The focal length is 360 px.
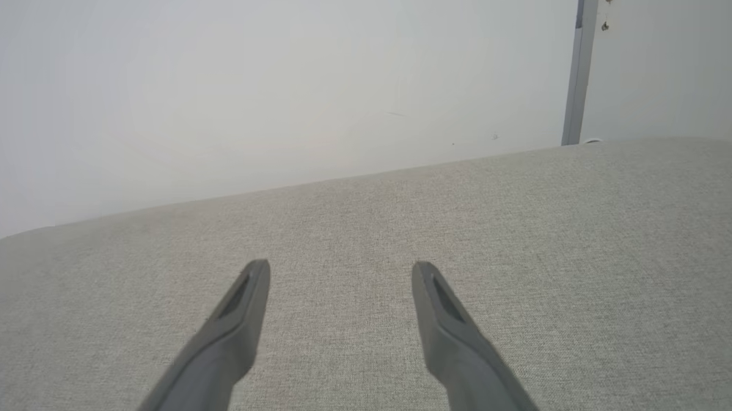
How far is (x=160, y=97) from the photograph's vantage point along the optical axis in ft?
1.773

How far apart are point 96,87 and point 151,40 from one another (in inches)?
5.01

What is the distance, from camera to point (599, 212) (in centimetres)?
30.1

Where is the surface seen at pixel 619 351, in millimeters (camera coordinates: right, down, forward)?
(135, 78, 202)

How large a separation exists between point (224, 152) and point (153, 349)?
40.2 cm

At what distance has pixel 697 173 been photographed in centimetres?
34.0

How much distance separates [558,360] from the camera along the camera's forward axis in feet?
0.663

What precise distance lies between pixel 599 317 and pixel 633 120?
1.799 ft

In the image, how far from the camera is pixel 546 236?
285 millimetres

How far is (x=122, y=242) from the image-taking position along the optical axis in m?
0.387

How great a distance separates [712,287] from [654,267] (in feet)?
0.098

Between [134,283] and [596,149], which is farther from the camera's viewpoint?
[596,149]

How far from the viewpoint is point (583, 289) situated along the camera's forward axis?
23.7 cm

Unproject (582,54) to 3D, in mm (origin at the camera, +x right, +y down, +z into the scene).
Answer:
(323, -227, 566)

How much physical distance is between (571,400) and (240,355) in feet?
0.584

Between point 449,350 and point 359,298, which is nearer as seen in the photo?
point 449,350

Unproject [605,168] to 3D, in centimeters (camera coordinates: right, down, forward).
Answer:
(23.0, -3.6, 36.7)

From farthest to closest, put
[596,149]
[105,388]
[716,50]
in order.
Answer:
[716,50] > [596,149] > [105,388]

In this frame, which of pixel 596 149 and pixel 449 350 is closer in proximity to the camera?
pixel 449 350

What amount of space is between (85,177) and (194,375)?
2.364ft

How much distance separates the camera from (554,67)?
53.4 cm

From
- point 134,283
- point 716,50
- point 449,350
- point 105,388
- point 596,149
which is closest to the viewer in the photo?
point 449,350

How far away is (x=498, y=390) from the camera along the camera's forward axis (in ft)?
0.231
